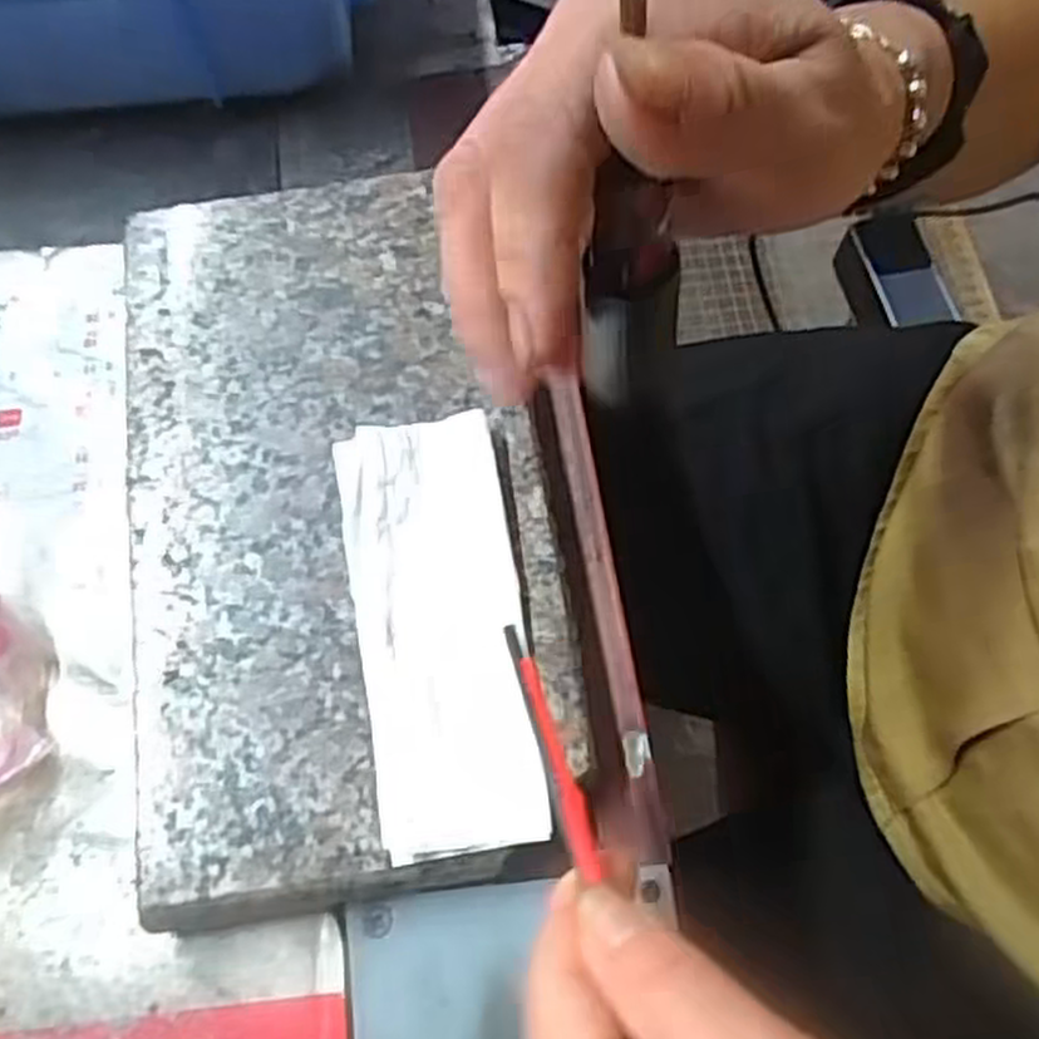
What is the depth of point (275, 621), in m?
0.303
